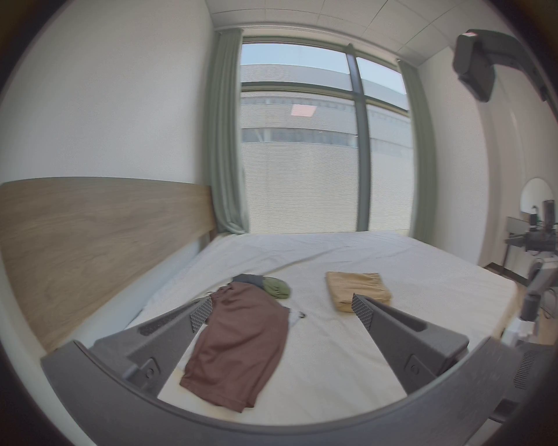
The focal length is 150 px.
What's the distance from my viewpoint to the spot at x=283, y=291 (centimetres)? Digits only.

56.4

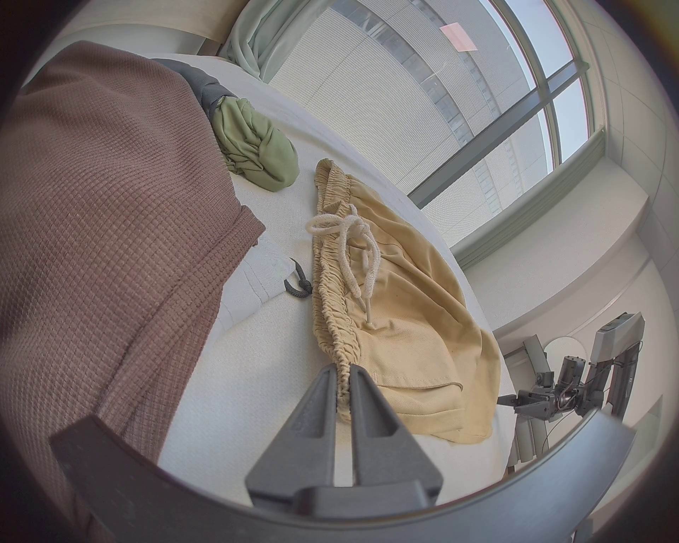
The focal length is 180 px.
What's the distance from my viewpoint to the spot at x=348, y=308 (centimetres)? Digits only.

12.5

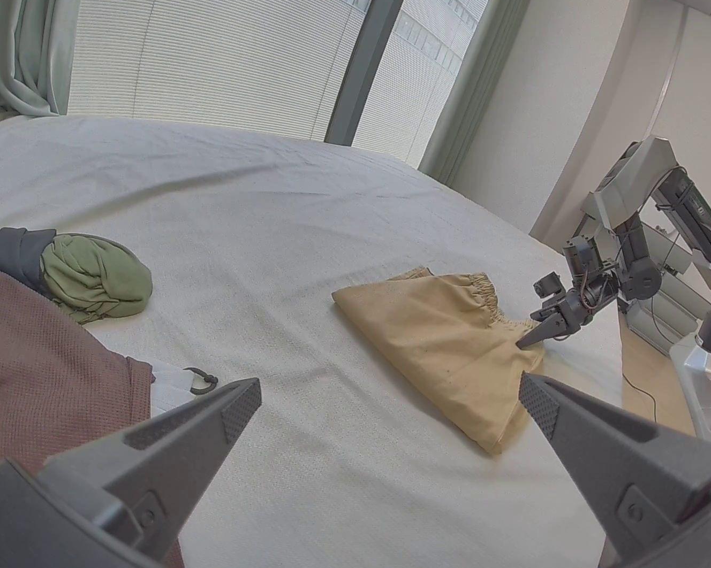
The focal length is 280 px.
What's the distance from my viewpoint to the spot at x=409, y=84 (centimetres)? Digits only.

142.6

